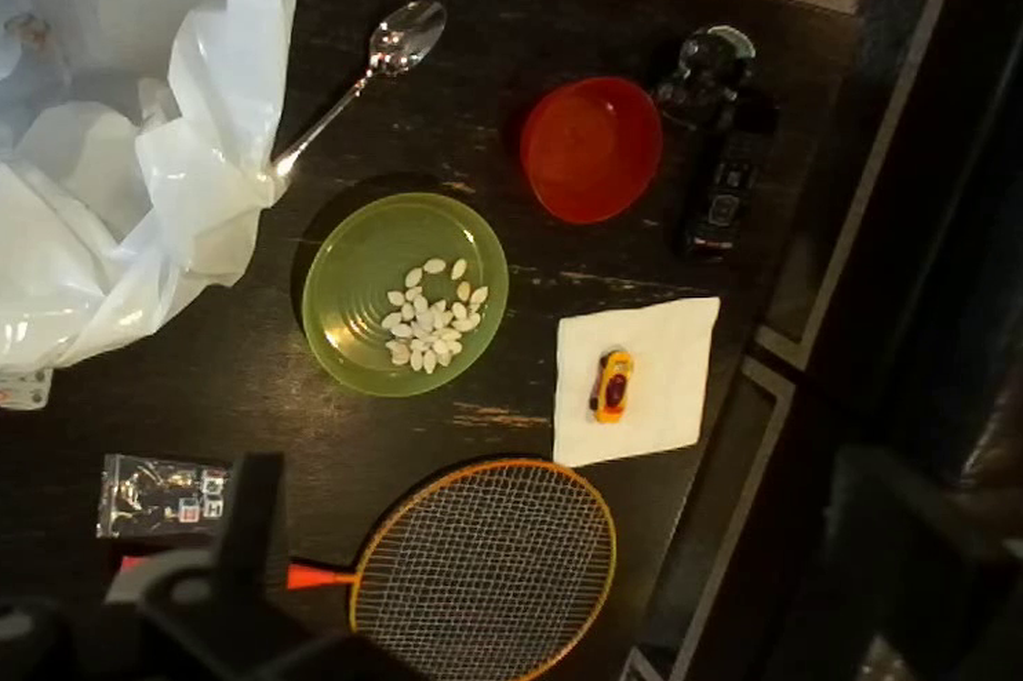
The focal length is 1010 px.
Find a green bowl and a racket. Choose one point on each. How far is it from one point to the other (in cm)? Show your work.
Green bowl: at (352, 268), depth ≈ 85.8 cm
Racket: at (483, 575), depth ≈ 104.6 cm
Gap across the image ≈ 32.8 cm
Depth gap = 104.6 - 85.8 = 18.8 cm
Total distance = √(gap across the image² + depth gap²) = √(32.8² + 18.8²) = 37.8 cm
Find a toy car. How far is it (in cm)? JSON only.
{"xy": [611, 386], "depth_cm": 98.4}
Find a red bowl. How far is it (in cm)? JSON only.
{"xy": [592, 149], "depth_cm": 86.5}
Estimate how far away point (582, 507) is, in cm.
104.5
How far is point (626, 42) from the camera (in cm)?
84.7
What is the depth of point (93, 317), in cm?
47.9
